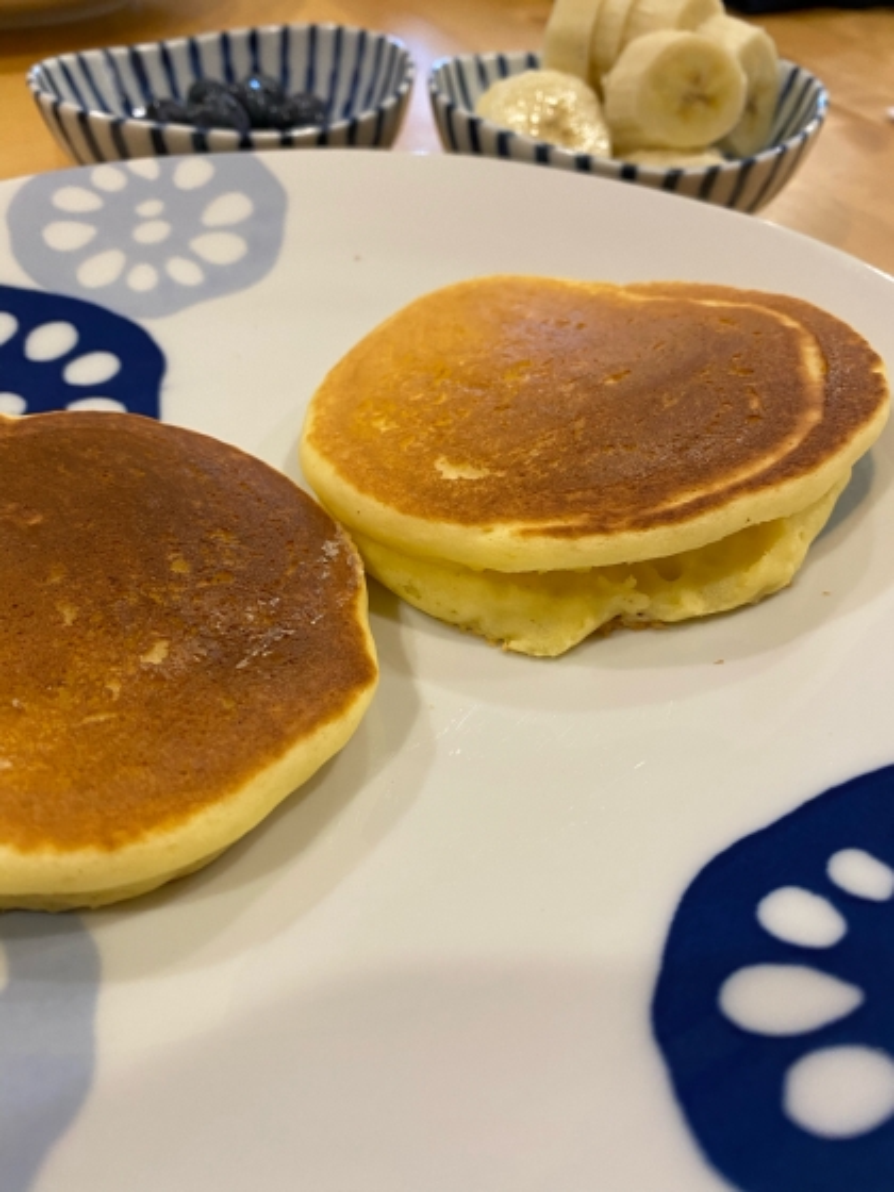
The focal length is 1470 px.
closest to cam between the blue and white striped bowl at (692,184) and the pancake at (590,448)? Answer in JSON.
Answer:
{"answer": "pancake"}
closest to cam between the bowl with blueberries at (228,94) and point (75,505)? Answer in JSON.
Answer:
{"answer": "point (75,505)"}
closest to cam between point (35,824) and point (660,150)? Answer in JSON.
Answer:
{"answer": "point (35,824)"}
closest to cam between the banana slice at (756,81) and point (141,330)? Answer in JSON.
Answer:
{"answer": "point (141,330)"}
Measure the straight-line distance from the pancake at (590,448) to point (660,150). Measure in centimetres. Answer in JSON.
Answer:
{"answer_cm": 13.8}
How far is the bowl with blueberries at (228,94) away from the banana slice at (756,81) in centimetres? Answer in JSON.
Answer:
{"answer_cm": 13.4}
